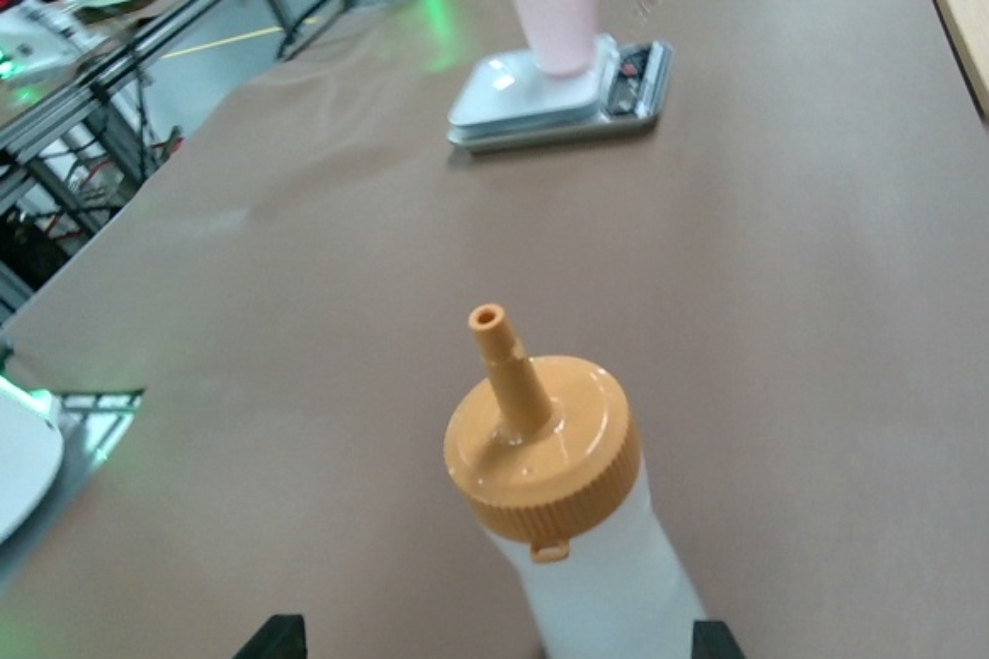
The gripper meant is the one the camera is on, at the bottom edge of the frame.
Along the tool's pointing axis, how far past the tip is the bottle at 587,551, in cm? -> 1.9 cm
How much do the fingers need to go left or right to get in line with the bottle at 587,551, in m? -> 0.022 m to the right
